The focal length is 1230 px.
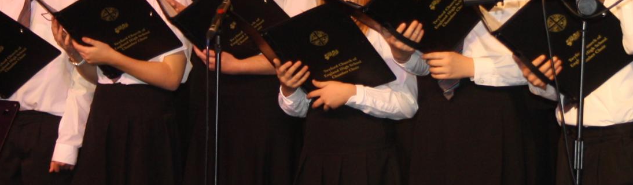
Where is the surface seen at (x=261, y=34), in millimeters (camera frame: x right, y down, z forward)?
(-158, -167, 3541)

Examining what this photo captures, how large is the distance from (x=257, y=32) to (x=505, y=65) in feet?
2.39

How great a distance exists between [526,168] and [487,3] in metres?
0.75

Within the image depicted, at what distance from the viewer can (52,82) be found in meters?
4.16

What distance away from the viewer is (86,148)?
13.2 ft

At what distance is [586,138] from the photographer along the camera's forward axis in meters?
3.51

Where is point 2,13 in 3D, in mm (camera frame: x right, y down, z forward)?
(-973, -247, 3867)

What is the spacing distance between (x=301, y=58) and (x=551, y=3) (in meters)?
0.75

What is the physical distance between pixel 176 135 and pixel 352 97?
739 millimetres

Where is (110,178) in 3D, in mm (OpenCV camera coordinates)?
(-663, 275, 4011)

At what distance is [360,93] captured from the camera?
3.63m

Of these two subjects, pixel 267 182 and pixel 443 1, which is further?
pixel 267 182

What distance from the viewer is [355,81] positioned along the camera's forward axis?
3.63m

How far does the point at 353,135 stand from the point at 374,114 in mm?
92

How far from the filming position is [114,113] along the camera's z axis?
4003 millimetres

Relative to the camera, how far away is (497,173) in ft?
11.7

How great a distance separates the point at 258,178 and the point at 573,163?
1.21 metres

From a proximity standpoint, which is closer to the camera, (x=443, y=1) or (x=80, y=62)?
(x=443, y=1)

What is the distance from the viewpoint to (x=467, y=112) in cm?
361

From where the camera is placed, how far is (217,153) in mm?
3304
